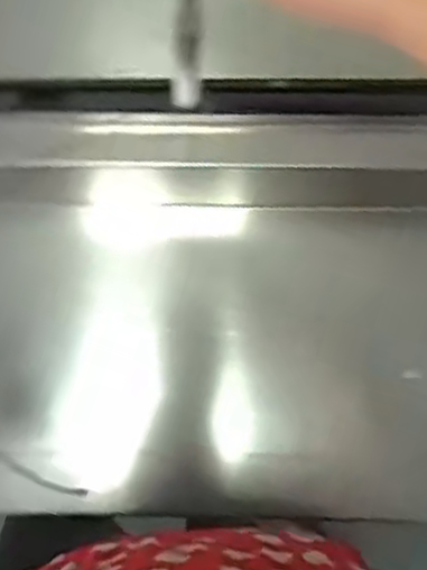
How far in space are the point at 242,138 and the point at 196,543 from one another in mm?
330

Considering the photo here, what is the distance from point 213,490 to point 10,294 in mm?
309

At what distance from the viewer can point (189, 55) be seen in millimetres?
534

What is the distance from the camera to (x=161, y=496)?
0.943 metres

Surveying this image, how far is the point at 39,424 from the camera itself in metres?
0.940

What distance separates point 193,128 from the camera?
665 mm

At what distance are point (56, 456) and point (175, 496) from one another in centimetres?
14.3

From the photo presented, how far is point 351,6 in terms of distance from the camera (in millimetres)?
358

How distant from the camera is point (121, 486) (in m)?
1.019

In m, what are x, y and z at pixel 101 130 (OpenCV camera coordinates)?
(-0.088, -0.121, 0.653)

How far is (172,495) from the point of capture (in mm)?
938

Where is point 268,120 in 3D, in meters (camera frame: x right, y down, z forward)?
(0.042, -0.129, 0.659)

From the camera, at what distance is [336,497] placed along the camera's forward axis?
35.65 inches

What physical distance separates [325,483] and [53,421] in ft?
1.014

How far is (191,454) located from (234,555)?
50.3 centimetres

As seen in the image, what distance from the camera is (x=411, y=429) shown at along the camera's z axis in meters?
0.910

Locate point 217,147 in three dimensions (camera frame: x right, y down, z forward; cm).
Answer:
(0.3, -11.2, 68.1)
